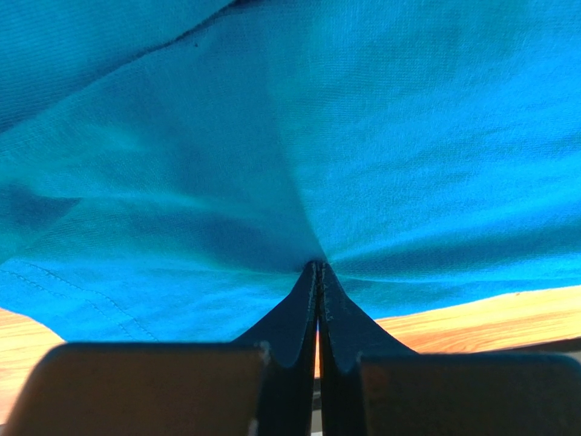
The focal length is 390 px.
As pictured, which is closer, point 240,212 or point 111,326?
point 240,212

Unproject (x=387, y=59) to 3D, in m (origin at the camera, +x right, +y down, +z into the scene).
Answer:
(0.022, -0.035, 0.085)

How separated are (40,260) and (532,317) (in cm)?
23.2

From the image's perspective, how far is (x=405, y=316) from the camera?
19.7cm

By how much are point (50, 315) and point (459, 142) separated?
0.171m

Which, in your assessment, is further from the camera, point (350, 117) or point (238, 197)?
point (238, 197)

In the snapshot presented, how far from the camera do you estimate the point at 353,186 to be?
4.61 inches

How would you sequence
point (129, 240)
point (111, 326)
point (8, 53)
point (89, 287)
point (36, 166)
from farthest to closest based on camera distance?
point (111, 326) → point (89, 287) → point (129, 240) → point (36, 166) → point (8, 53)

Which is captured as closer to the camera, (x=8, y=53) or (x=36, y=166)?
(x=8, y=53)

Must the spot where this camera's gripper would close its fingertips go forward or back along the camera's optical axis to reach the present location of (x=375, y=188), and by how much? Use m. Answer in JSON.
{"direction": "back", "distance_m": 0.030}

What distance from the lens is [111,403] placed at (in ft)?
0.102

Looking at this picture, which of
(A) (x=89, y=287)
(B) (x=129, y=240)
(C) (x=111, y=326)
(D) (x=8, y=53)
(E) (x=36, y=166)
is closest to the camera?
(D) (x=8, y=53)

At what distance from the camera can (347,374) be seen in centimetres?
3.9

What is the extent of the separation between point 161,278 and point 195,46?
0.310 feet

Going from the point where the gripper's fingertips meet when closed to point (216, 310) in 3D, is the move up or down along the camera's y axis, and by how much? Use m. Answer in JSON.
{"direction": "down", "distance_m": 0.020}

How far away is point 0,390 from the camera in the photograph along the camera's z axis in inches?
9.77

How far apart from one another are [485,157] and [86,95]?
10.4 centimetres

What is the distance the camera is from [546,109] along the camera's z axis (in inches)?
3.79

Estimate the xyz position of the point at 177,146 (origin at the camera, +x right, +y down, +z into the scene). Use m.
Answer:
(-0.029, -0.018, 0.103)

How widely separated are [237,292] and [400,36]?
11.6 cm

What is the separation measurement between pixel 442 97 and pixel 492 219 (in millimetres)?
58

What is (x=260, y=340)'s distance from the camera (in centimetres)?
7.9

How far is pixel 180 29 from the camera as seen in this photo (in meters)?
0.081

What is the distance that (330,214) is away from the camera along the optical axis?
12.7 centimetres

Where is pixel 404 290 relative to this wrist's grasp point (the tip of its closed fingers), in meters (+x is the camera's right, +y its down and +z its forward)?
(0.038, 0.010, 0.016)

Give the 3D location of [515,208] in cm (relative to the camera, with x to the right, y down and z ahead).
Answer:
(7.5, -0.3, 12.6)

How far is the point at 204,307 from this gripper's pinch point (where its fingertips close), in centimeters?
5.6
